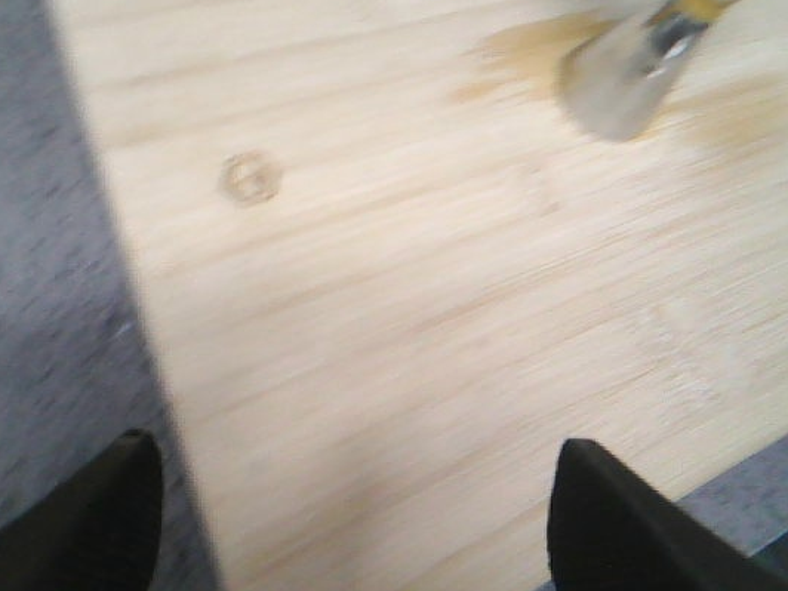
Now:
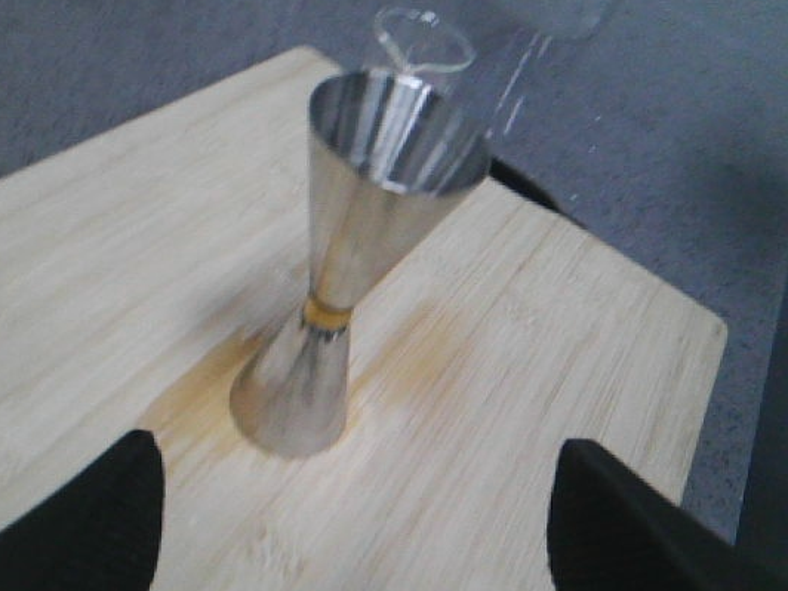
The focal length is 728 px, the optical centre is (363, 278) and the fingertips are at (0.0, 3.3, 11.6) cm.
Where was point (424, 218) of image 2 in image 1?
out of view
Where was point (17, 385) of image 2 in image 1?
out of view
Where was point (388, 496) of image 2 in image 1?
[649, 203]
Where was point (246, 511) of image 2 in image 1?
[534, 147]
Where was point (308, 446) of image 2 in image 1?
[605, 130]
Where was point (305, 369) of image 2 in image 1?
[632, 67]
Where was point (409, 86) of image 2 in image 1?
out of view
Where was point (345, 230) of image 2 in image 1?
out of view
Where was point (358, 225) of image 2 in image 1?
out of view
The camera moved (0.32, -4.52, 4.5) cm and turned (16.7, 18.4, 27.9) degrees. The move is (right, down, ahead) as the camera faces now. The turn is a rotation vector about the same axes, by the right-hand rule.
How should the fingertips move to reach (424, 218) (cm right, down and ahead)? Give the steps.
Same point in image 1: out of view, so can't triangulate
Depth ≈ 18.0 cm
Right of the camera = (x - centre x) · depth / focal length = (424 - 363) · 18.0 / 728 = 1.5 cm
Down from the camera = (y - centre y) · depth / focal length = (218 - 278) · 18.0 / 728 = -1.5 cm
Offset = (right, down, depth) - fingertips = (1.5, -1.5, 18.0) - (0.0, 3.3, 11.6) = (1.5, -4.8, 6.4) cm
Is that point where the fingertips would close? no
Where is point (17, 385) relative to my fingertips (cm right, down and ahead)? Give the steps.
Same point in image 1: out of view, so can't triangulate
Depth ≈ 22.8 cm
Right of the camera = (x - centre x) · depth / focal length = (17 - 363) · 22.8 / 728 = -10.8 cm
Down from the camera = (y - centre y) · depth / focal length = (385 - 278) · 22.8 / 728 = 3.4 cm
Offset = (right, down, depth) - fingertips = (-10.8, 3.4, 22.8) - (0.0, 3.3, 11.6) = (-10.8, 0.1, 11.2) cm
Is that point where the fingertips would close? no
